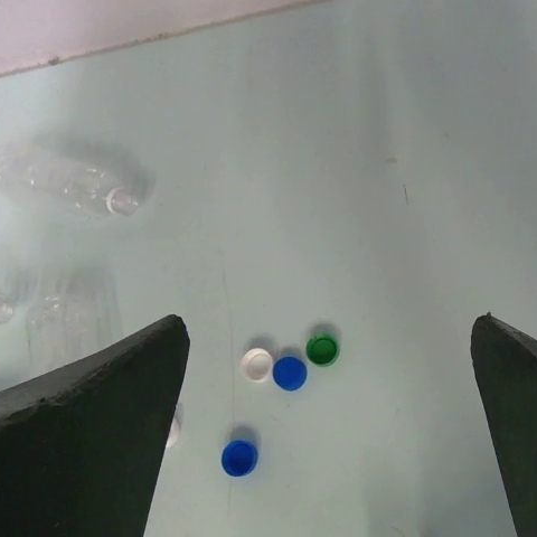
Sliding the blue cap near (237,459) straight sideways in the image until it meets the green cap near (323,346), which direction would it travel: left or right?
(A) left
(B) right
Answer: B
Suppose the blue cap near (237,459) gets towed away from the green cap near (323,346). Which side of the blue cap near (237,459) is at the front, right or left?
(A) left
(B) right
Answer: A
